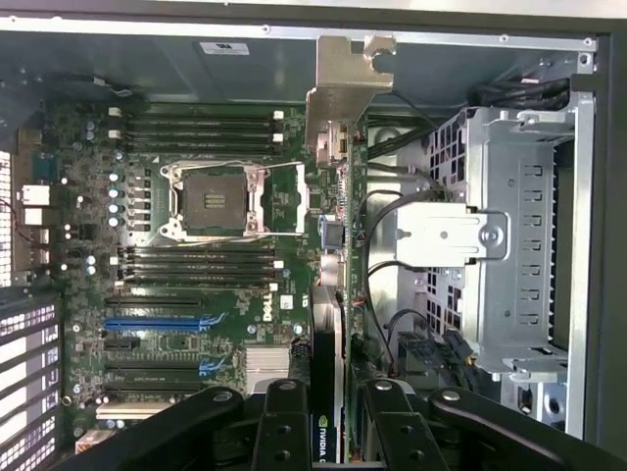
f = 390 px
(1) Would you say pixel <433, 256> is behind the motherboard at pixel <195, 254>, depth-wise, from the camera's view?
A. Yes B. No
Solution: B
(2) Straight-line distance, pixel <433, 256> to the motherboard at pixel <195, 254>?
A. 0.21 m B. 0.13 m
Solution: A
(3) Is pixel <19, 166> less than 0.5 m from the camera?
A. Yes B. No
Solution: A
